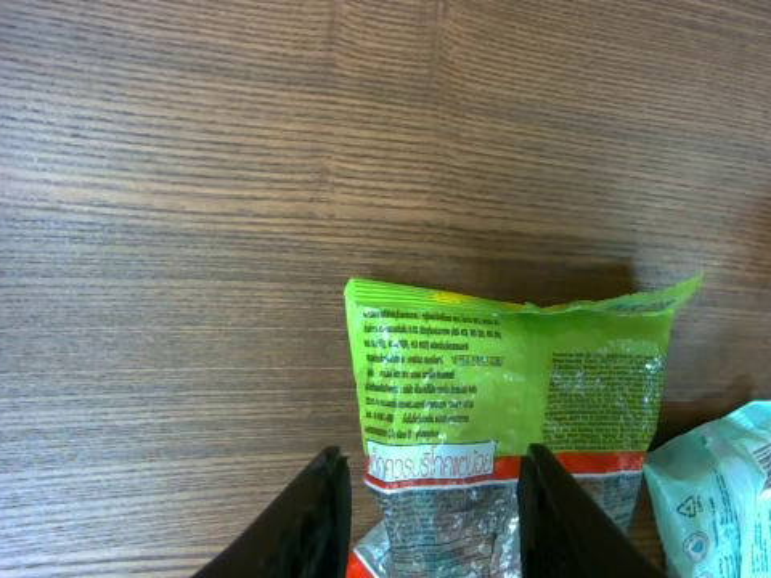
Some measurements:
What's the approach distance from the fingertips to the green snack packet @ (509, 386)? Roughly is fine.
8 centimeters
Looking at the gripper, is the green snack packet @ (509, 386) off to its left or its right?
right
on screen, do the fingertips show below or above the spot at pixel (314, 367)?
below
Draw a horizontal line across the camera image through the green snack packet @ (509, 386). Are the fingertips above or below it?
below
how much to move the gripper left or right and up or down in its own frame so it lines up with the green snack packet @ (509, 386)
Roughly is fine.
right: 3 centimeters, down: 4 centimeters
